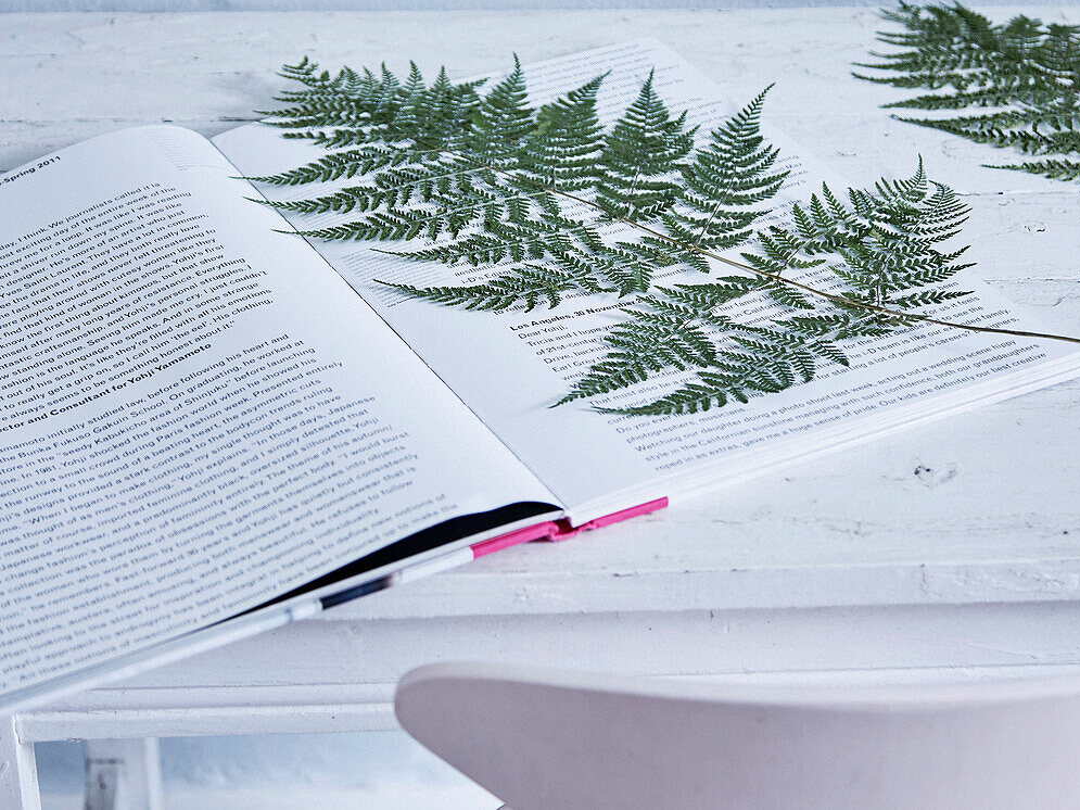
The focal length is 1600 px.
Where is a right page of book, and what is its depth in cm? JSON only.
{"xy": [577, 328], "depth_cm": 57.7}
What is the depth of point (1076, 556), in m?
0.502
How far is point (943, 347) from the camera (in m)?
0.571
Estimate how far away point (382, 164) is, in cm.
66.2
